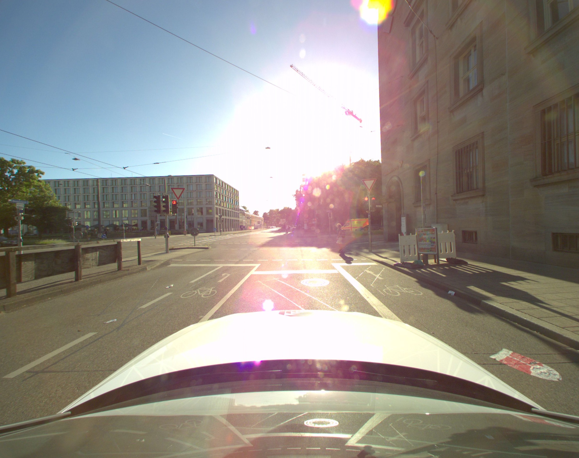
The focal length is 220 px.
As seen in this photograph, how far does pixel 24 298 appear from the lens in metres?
4.58

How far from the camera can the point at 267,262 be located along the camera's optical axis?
9671 millimetres

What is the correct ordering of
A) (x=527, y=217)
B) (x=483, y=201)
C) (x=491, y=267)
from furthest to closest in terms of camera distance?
(x=483, y=201) > (x=527, y=217) > (x=491, y=267)

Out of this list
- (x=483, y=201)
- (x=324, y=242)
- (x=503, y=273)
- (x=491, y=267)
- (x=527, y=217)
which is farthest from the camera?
(x=324, y=242)

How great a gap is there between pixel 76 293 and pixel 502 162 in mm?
13652

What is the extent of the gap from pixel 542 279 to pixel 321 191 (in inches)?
1883

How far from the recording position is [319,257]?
11.0m

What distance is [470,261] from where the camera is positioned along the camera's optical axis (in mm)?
7347

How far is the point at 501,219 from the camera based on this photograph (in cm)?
781

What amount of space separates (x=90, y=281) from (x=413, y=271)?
942 cm

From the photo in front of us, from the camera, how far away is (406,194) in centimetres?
1442

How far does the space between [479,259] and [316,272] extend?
19.3 ft

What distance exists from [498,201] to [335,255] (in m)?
6.88

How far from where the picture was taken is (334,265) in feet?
28.2

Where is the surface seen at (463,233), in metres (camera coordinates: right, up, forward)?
(7.61, -0.27, 9.72)

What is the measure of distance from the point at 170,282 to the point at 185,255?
6777 mm

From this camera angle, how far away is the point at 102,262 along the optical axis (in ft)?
22.6

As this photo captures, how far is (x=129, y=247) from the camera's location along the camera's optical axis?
20.1 meters

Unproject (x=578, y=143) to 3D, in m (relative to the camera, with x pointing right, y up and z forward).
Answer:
(7.66, 2.25, 5.82)

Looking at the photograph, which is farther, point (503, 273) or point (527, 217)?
point (527, 217)

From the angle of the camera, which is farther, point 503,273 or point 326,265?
point 326,265

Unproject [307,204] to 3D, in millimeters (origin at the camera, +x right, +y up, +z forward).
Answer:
(3312, 5184, 50232)

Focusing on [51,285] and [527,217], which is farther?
[527,217]
